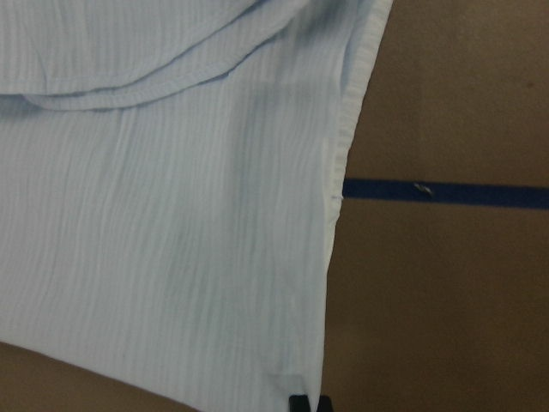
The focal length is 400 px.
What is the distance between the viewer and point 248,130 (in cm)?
20.4

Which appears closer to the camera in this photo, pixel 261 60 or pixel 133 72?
pixel 261 60

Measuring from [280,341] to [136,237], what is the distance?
0.10 m

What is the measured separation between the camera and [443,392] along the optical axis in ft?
0.60

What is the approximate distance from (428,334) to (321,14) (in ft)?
0.52

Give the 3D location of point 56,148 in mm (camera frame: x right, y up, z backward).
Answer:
(-131, 34, -236)

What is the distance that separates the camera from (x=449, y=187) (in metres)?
0.19

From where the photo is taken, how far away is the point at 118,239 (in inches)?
8.87

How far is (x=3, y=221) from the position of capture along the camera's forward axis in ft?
0.80

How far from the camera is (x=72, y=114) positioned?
0.24m

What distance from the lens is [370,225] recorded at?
0.639 feet

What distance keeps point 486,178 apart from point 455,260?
0.04 metres

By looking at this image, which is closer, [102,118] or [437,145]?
[437,145]

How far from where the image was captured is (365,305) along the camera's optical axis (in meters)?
0.19

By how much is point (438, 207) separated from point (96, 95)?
0.20m

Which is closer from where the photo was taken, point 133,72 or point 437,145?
point 437,145

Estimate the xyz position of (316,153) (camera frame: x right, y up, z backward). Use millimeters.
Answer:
(19, 24, -185)

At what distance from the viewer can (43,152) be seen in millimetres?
238

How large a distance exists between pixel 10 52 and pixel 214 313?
20.0 cm

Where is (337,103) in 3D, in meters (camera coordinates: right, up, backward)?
(0.028, 0.046, -0.182)

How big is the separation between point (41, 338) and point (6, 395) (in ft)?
0.16
